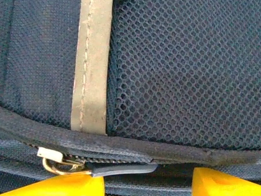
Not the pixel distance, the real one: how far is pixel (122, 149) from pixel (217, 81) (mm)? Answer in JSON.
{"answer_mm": 41}
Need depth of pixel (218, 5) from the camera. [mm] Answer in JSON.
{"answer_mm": 96}
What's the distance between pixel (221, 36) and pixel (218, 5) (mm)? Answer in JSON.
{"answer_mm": 15}
